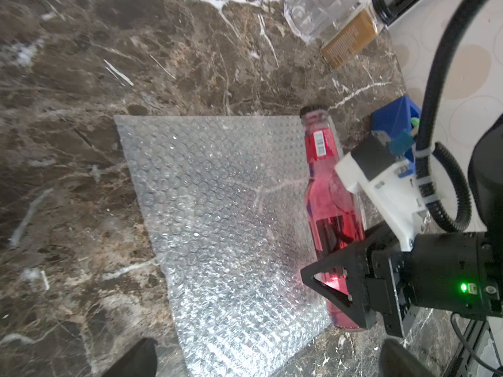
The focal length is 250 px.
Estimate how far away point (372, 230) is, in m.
0.246
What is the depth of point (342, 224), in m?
0.230
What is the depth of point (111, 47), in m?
0.216
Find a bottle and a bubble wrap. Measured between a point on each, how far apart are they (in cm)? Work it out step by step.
Bottle: pixel (330, 202), depth ≈ 23.0 cm
Bubble wrap: pixel (220, 171), depth ≈ 25.7 cm
Difference in the image plane ≈ 11.2 cm
Depth difference = 25.7 − 23.0 = 2.7 cm
Straight-line distance = √(difference in the image plane² + depth difference²) = √(11.2² + 2.7²) = 11.5 cm
